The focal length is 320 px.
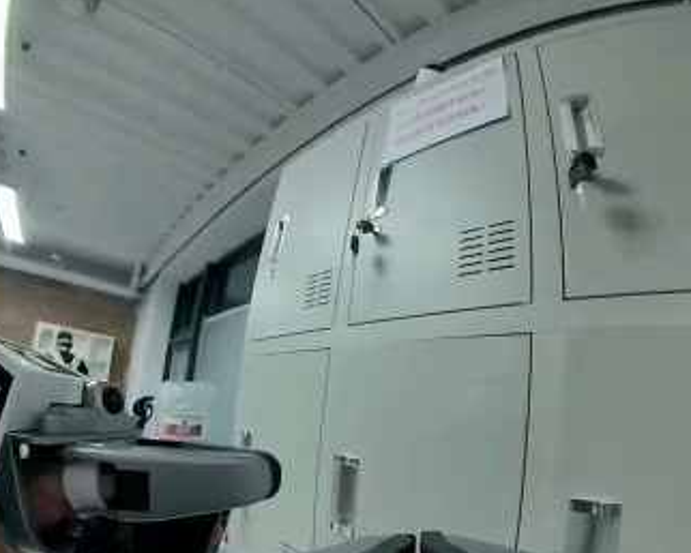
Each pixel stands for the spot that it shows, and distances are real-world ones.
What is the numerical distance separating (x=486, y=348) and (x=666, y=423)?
0.590 ft

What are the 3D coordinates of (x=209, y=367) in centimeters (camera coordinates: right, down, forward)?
(-123.0, 74.7, 279.3)

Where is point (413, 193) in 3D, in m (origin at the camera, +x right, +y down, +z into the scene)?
(0.092, -0.120, 0.467)

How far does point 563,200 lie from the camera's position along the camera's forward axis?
299 millimetres

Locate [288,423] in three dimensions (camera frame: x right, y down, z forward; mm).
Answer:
(-99, 228, 488)

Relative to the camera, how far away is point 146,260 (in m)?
4.14

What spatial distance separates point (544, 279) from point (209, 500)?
1.047 feet

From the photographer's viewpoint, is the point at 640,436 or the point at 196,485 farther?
the point at 640,436

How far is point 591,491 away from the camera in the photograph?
0.561ft

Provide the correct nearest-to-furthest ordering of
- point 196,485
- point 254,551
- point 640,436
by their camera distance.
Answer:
point 196,485
point 640,436
point 254,551

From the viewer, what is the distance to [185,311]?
367.5 centimetres

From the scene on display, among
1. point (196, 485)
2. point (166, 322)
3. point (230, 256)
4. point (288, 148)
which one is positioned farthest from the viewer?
point (166, 322)

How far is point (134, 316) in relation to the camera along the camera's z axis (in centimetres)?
413.9

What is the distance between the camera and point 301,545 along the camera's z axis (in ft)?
1.24

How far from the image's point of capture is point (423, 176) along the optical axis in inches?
18.33

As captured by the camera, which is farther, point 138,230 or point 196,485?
point 138,230

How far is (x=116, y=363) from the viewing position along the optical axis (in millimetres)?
3856

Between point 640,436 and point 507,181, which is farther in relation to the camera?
point 507,181

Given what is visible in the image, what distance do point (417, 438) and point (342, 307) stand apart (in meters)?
0.23

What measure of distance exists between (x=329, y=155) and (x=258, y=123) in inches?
64.72

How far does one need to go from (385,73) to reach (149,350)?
3607 millimetres

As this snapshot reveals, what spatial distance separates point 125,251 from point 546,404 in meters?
4.67

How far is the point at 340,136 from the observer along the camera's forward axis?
0.70 meters
